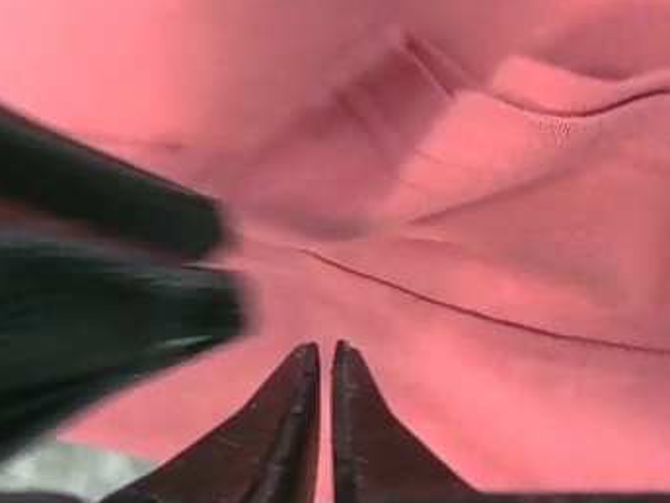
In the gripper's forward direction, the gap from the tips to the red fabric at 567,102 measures 0.03 m.
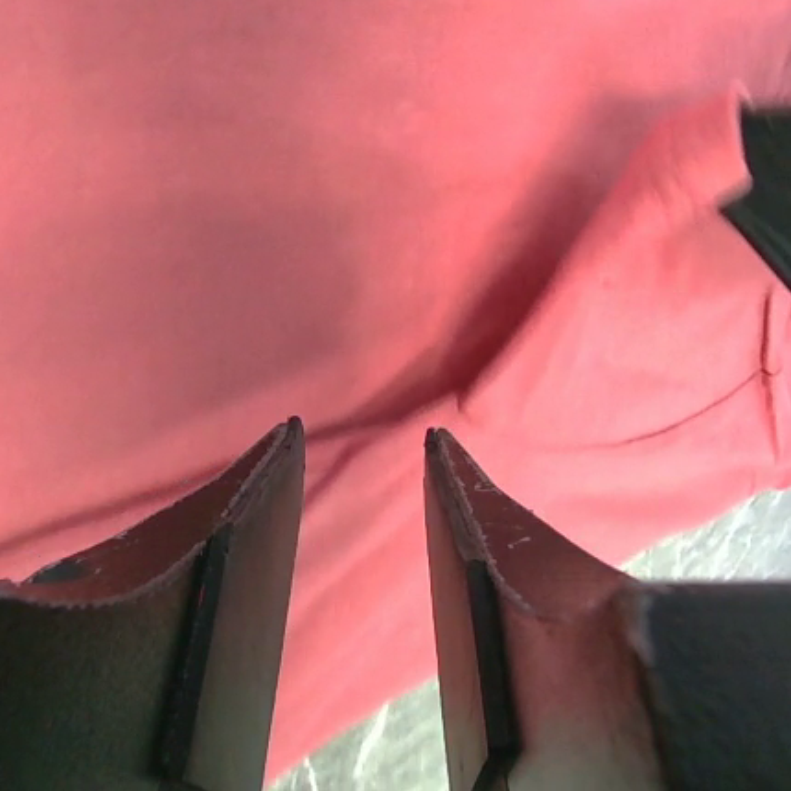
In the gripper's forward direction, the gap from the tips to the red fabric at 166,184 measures 0.05 m.
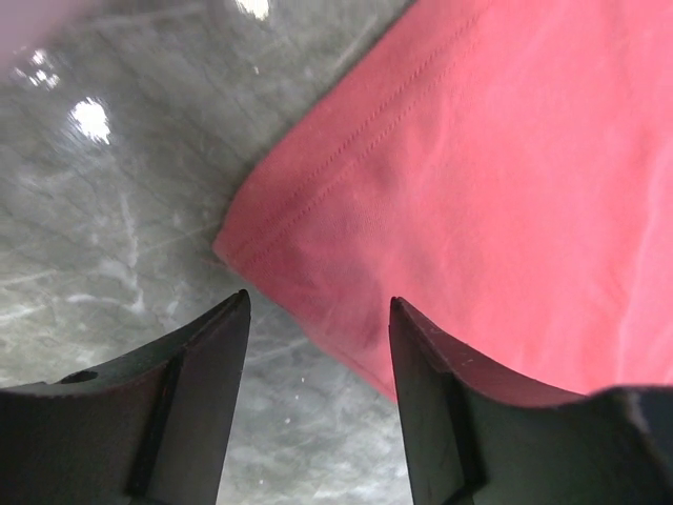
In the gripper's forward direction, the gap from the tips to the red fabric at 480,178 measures 0.05 m.
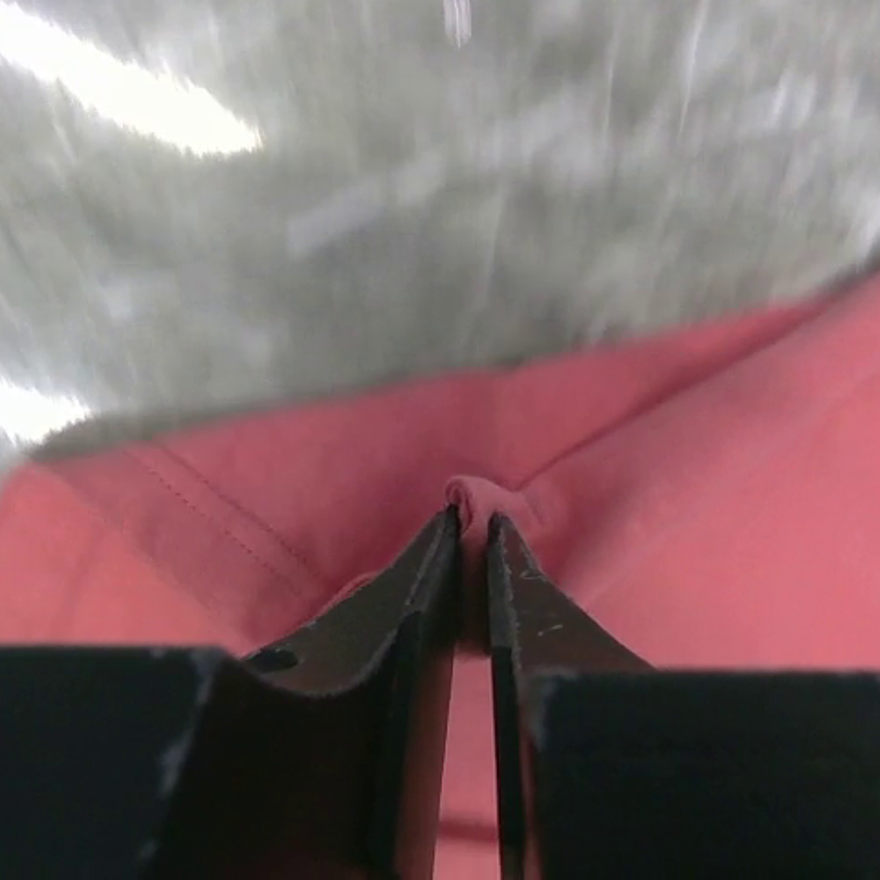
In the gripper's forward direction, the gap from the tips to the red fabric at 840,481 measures 0.07 m.
